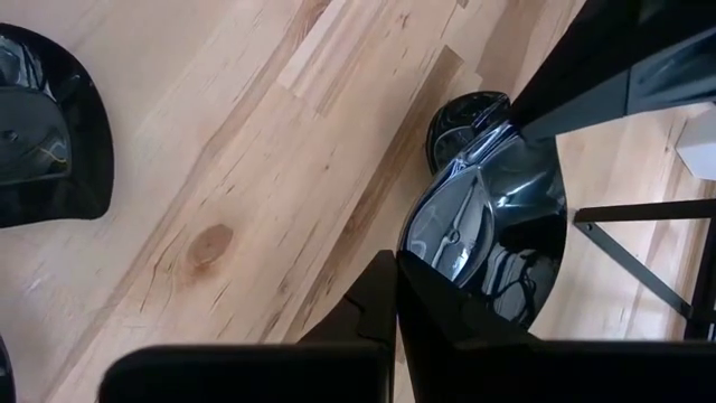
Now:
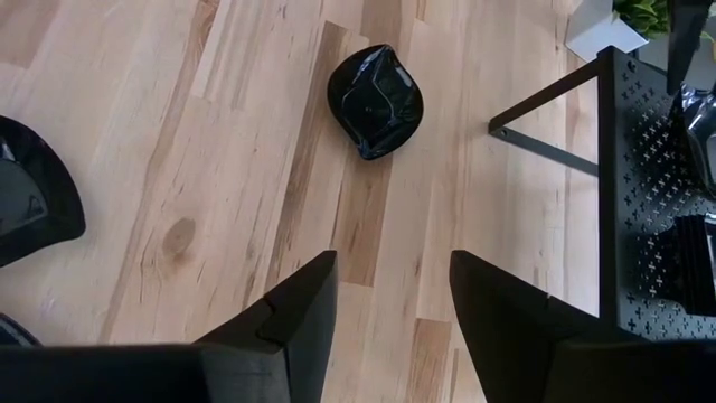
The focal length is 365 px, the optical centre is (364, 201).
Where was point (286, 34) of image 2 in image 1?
[400, 45]
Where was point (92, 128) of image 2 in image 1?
[154, 86]
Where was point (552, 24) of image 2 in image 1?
[668, 122]
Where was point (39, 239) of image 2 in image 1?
[49, 205]
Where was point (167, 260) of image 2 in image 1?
[187, 268]
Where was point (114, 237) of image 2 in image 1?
[136, 224]
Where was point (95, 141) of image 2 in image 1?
[153, 103]
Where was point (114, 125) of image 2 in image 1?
[180, 91]
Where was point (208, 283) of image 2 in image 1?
[225, 310]
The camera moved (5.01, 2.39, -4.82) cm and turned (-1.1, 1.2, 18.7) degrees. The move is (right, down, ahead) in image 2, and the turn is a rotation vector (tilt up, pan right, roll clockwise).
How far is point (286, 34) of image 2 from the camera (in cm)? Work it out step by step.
Match in image 1: (400, 45)
Lens distortion: small
Without the rotation = (400, 45) rotated by (1.1, -1.2, -18.7) degrees = (339, 35)
Disparity in x = 339 - 286 = 53 px
Pixels from centre = 339 - 364 = -25 px
Depth = (focal length · move right - pixels from centre · move ahead) / disparity = (365 · 5.01 - (-25) · (-4.82)) / 53 = (1828.65 - 120.5) / 53 = 1708.15 / 53 = 32.2 cm
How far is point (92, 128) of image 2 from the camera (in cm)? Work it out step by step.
Match in image 1: (154, 86)
Lens distortion: small
Without the rotation = (154, 86) rotated by (1.1, -1.2, -18.7) degrees = (115, 153)
Disparity in y = 153 - 128 = 25 px
Pixels from centre = 153 - 201 = -48 px
Depth = (focal length · move down - pixels from centre · move ahead) / disparity = (365 · 2.39 - (-48) · (-4.82)) / 25 = (872.35 - 231.36) / 25 = 640.99 / 25 = 25.6 cm
